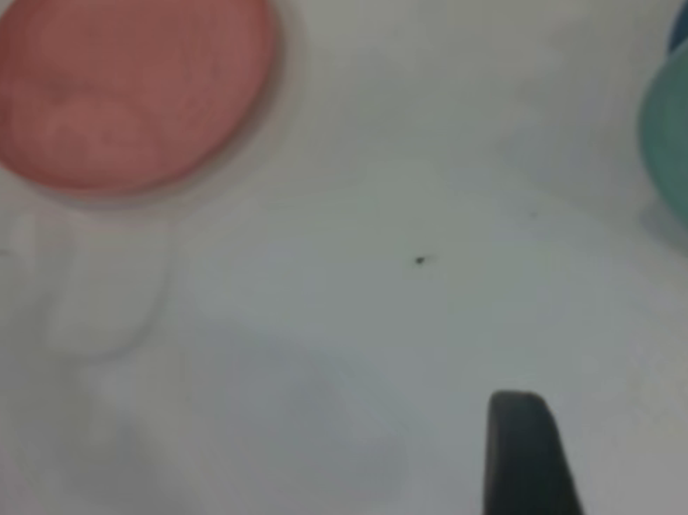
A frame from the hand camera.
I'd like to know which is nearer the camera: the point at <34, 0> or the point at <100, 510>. For the point at <34, 0> versus the point at <100, 510>, closer to the camera is the point at <100, 510>.
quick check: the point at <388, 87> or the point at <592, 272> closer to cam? In the depth comparison of the point at <388, 87> and the point at <592, 272>, the closer one is the point at <592, 272>.
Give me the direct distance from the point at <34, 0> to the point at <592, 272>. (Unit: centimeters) The actual distance between the point at <34, 0> and the point at <592, 272> is close to 42.3 centimeters.
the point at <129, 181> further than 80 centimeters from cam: No
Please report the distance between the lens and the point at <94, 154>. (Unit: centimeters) From the look of it, the point at <94, 154> is 54.1 centimeters from the camera.
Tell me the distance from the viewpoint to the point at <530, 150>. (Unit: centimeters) From the viewpoint of this photo, the point at <530, 150> is 47.5 centimeters away.
